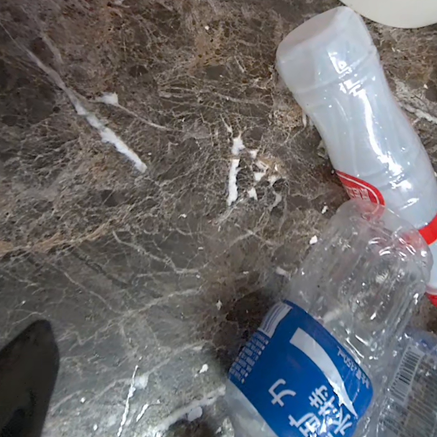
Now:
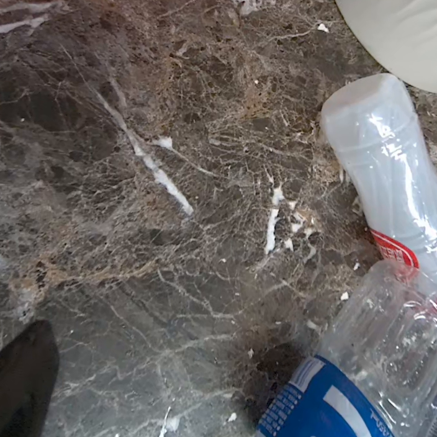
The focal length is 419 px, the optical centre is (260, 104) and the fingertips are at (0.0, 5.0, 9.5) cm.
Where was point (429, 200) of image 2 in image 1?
[392, 135]
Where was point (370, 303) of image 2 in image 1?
[337, 243]
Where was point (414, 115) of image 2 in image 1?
[374, 48]
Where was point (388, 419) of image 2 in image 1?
[356, 355]
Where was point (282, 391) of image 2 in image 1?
[251, 338]
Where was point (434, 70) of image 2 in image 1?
[394, 1]
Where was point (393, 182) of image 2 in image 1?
[353, 119]
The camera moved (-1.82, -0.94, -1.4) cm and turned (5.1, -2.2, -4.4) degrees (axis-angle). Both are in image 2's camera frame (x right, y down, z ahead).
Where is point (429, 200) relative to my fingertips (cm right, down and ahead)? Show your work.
Match in image 1: (392, 135)
Lens distortion: small
Without the rotation = (392, 135) rotated by (-5.1, 2.2, 4.4) degrees = (407, 184)
Shift in x = 407 - 429 = -22 px
Pixels from centre = 407 - 260 = 147 px
Depth = (focal length * move right - pixels from centre * move ahead) / shift = (419 * (-1.82) - 147 * (-1.4)) / (-22) = (-762.58 - (-205.8)) / (-22) = -556.78 / (-22) = 25.3 cm
Right of the camera ≈ 10.3 cm
Down from the camera ≈ 5.4 cm
From the fingertips = (right, down, depth) - fingertips = (10.3, 5.4, 25.3) - (0.0, 5.0, 9.5) = (10.3, 0.4, 15.8) cm
Would closing now pinch that exact spot? no
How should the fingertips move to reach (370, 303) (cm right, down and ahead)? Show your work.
Match in image 1: (337, 243)
Lens distortion: small
Without the rotation = (337, 243) rotated by (-5.1, 2.2, 4.4) degrees = (344, 293)
Shift in x = 344 - 370 = -26 px
Pixels from centre = 344 - 260 = 84 px
Depth = (focal length * move right - pixels from centre * move ahead) / shift = (419 * (-1.82) - 84 * (-1.4)) / (-26) = (-762.58 - (-117.6)) / (-26) = -644.98 / (-26) = 24.8 cm
Right of the camera ≈ 6.6 cm
Down from the camera ≈ 11.0 cm
From the fingertips = (right, down, depth) - fingertips = (6.6, 11.0, 24.8) - (0.0, 5.0, 9.5) = (6.6, 6.0, 15.3) cm
Would closing now pinch that exact spot? no
